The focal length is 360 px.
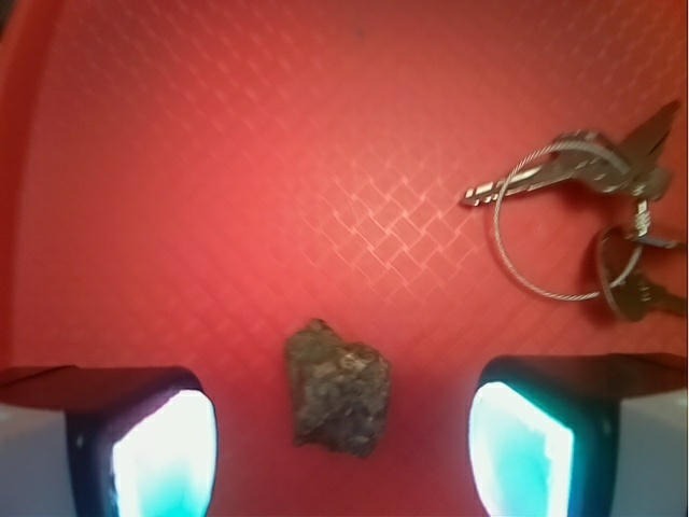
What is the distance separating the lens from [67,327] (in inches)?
5.01

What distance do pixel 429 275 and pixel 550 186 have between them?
55 mm

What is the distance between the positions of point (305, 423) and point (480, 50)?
0.147 m

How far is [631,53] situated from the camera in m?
0.127

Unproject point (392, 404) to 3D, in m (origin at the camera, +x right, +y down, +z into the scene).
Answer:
(0.023, 0.049, 0.122)

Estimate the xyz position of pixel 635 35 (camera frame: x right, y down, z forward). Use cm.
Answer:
(12.8, -9.5, 12.7)

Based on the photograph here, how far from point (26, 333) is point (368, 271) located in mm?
132

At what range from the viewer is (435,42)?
0.426 feet

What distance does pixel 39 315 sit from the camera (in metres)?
0.128

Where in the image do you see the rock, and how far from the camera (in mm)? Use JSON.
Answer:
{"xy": [337, 387], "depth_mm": 106}

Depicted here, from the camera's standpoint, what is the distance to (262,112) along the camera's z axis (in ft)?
0.427

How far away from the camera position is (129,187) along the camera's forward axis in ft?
0.426

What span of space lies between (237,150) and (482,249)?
0.095 m

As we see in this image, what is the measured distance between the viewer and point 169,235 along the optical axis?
0.421 feet

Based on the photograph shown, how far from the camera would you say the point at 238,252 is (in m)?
0.127
